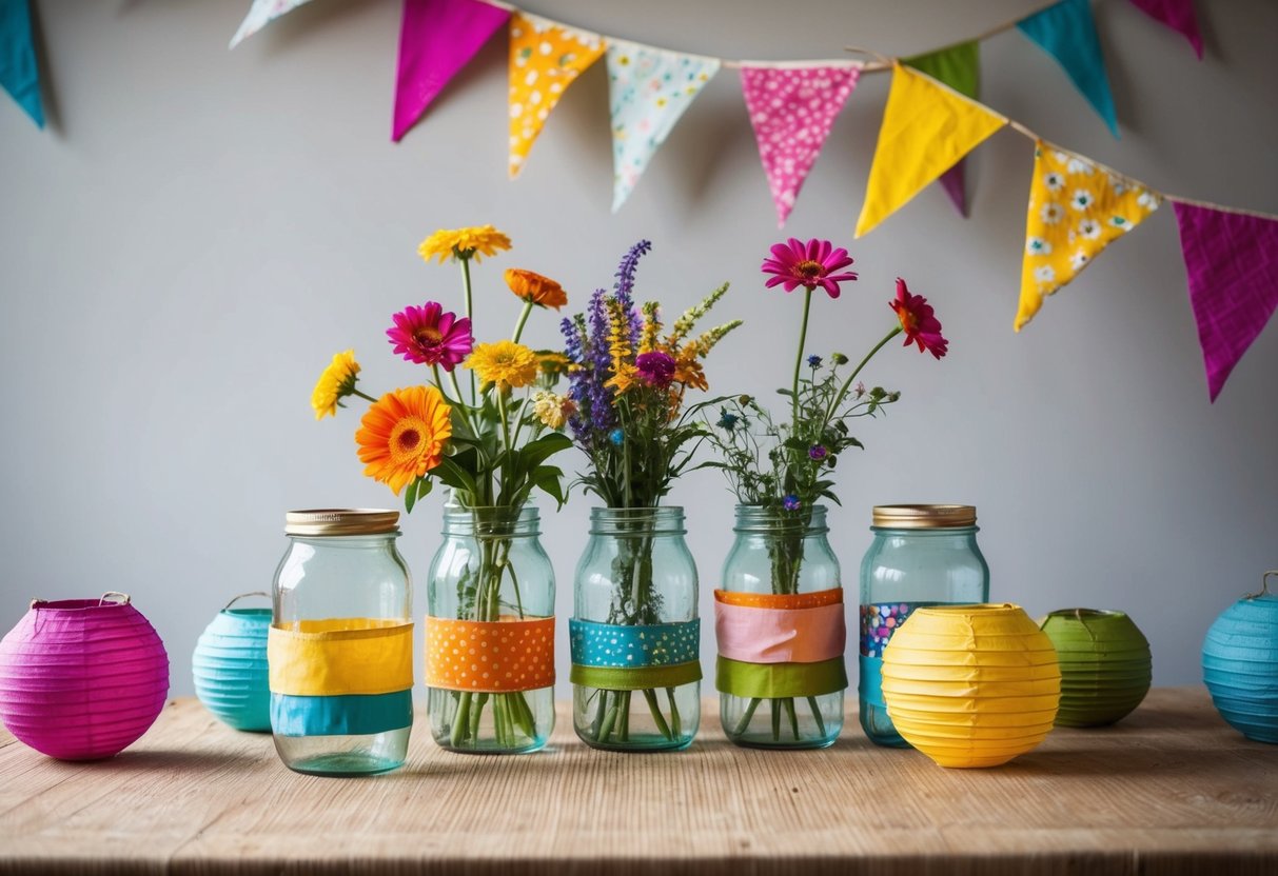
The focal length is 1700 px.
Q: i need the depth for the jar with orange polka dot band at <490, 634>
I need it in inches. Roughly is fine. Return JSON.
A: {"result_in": 45}
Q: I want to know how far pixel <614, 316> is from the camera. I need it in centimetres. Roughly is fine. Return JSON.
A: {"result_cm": 117}
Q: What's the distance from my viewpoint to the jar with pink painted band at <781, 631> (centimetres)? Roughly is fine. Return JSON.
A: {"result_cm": 116}
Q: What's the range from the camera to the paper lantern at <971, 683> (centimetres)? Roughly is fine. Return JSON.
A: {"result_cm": 110}
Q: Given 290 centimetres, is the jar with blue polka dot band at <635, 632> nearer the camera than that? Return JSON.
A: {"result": true}
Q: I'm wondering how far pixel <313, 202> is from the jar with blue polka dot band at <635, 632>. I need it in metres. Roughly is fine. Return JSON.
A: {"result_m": 0.57}
